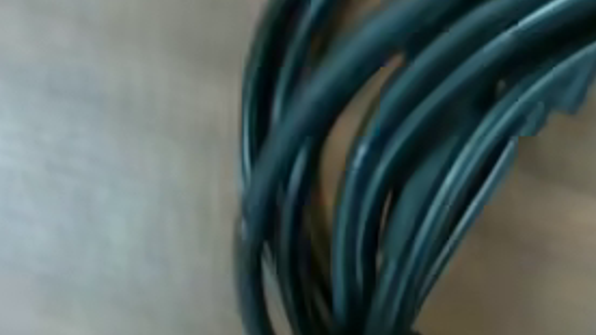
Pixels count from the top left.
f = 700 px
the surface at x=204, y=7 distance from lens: 101mm.
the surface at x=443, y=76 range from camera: 85mm.
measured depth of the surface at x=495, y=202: 101mm.
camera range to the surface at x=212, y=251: 114mm.
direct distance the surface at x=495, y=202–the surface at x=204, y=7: 51mm.
